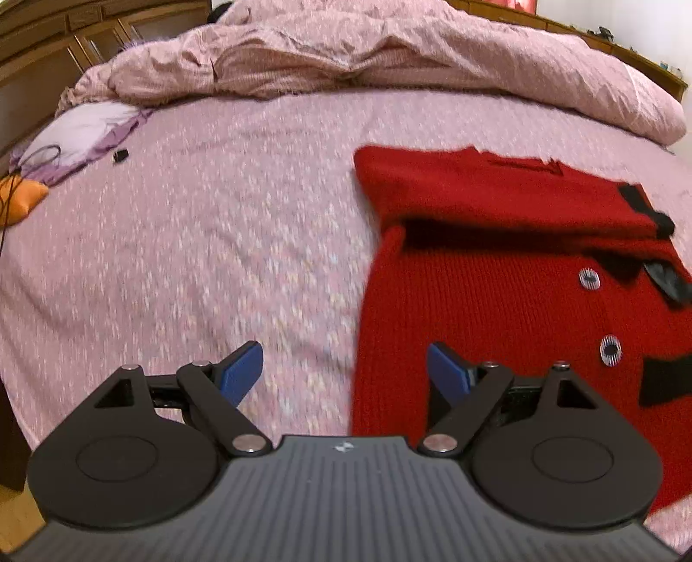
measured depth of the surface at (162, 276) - 258 mm.
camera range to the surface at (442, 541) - 35 mm.
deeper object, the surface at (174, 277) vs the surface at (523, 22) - The surface at (523, 22).
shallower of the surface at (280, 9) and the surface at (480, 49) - The surface at (480, 49).
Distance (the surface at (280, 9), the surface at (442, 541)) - 1328 mm.
